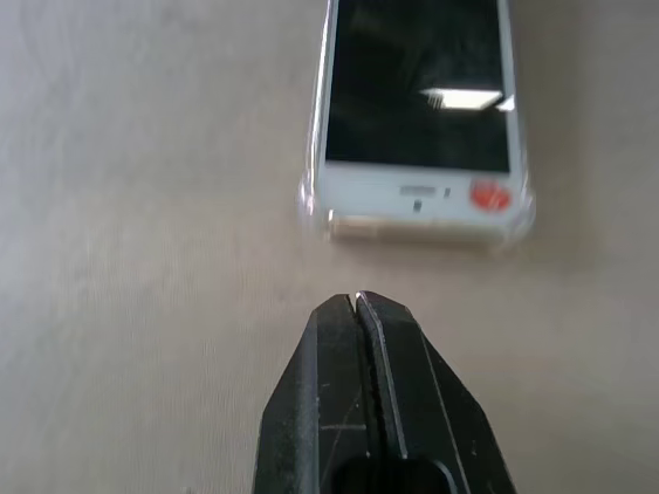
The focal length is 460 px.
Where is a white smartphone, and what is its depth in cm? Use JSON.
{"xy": [419, 143], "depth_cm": 12.6}
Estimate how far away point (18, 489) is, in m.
0.110
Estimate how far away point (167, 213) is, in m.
0.134
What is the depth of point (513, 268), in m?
0.123
